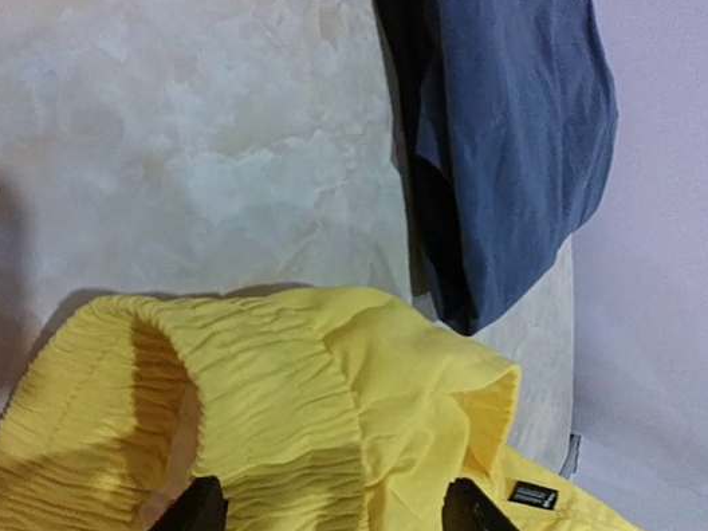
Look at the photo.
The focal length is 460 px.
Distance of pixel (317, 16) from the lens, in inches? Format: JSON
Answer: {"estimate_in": 6.8}
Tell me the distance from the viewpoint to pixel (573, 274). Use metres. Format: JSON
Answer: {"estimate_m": 0.575}
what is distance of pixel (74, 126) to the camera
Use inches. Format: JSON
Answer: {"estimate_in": 4.1}
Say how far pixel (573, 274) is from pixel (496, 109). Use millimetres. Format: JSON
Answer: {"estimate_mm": 450}
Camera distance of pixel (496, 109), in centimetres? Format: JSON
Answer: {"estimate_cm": 19.8}
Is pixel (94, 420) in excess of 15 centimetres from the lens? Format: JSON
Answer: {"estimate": false}
